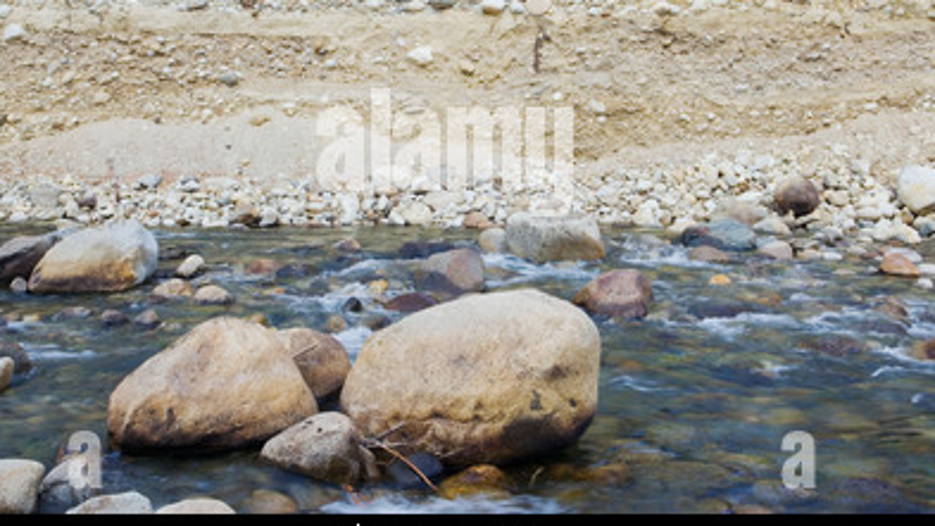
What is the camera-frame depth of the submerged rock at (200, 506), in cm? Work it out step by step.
Edges: (156, 509), (234, 510)
Physical size across the view ≈ 27.6 cm
Apparent size = √((234 − 156)² + (510 − 509)²) = 78 px
Focal length ≈ 720 px
Distance from the camera = focal length × physical size / apparent size = 720 × 27.6 / 78 = 254.8 cm
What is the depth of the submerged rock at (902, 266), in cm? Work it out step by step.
Edges: (878, 263), (920, 269)
Physical size across the view ≈ 40.2 cm
Apparent size = √((920 − 878)² + (269 − 263)²) = 42 px
Distance from the camera = focal length × physical size / apparent size = 720 × 40.2 / 42 = 689.1 cm
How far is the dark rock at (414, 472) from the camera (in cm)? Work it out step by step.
Edges: (388, 475), (443, 466)
Physical size across the view ≈ 24.0 cm
Apparent size = √((443 − 388)² + (475 − 466)²) = 56 px
Distance from the camera = focal length × physical size / apparent size = 720 × 24.0 / 56 = 308.6 cm
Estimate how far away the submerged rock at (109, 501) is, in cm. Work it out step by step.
Edges: (66, 511), (153, 510)
Physical size across the view ≈ 31.7 cm
Apparent size = √((153 − 66)² + (511 − 510)²) = 87 px
Distance from the camera = focal length × physical size / apparent size = 720 × 31.7 / 87 = 262.3 cm
